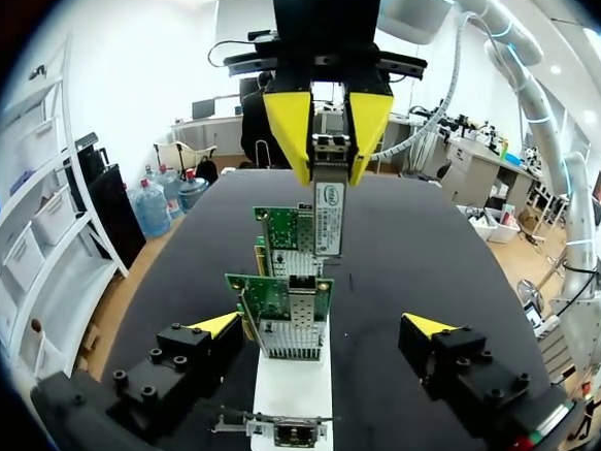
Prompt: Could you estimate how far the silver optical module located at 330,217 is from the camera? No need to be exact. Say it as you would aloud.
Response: Five inches.

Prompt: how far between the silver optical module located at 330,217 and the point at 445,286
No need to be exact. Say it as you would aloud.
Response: Twelve inches.

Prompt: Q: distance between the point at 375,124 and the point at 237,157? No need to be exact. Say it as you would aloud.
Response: One hundred twenty-nine inches.

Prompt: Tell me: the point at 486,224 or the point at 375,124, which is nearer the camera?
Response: The point at 375,124.

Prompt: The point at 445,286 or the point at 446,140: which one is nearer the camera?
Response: The point at 445,286.

